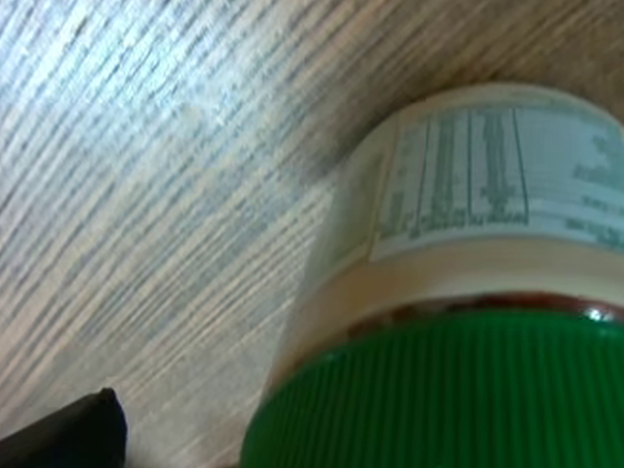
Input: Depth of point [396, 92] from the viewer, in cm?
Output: approx. 11.5 centimetres
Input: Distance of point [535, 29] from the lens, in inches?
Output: approx. 4.0 inches
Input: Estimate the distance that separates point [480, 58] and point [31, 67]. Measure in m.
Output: approx. 0.088 metres
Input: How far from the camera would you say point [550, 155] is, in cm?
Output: approx. 8.3 centimetres
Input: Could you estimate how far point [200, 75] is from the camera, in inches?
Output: approx. 4.9 inches
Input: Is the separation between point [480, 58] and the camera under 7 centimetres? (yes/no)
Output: no
